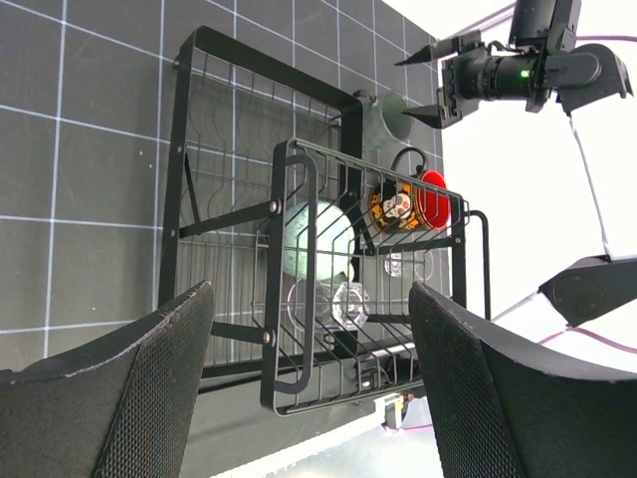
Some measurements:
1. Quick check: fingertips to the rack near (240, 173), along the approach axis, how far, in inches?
13.6 inches forward.
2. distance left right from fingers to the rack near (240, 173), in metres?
Approximately 0.105 metres to the left.
